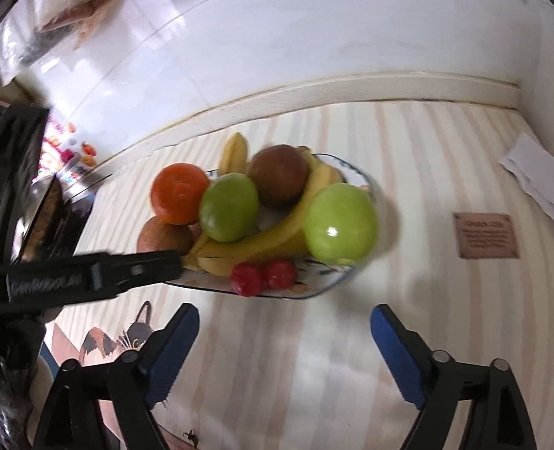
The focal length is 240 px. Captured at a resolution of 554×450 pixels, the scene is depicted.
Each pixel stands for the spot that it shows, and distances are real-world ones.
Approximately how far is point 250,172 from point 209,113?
0.26 meters

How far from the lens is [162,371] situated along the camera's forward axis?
0.07m

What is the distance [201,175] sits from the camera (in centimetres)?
22.1

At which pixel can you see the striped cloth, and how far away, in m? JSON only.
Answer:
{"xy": [420, 164], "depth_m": 0.230}

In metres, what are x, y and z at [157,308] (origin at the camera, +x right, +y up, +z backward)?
(-0.154, -0.105, -0.266)

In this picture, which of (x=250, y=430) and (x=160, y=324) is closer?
(x=250, y=430)

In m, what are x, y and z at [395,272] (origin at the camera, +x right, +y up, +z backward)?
(0.103, -0.040, -0.187)

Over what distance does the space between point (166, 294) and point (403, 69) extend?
457 millimetres

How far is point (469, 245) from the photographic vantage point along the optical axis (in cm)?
16.8

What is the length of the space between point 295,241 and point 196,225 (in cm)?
11.5

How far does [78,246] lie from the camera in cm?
48.1

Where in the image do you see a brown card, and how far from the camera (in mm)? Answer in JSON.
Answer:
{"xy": [484, 235], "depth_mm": 165}

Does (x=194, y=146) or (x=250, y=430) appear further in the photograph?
(x=194, y=146)

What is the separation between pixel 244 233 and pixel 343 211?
92 mm

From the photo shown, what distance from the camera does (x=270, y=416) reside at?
0.16 metres

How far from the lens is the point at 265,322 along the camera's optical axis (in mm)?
208

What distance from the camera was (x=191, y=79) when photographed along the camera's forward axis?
34.1 cm

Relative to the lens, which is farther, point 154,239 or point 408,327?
point 154,239

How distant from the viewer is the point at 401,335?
0.08 metres
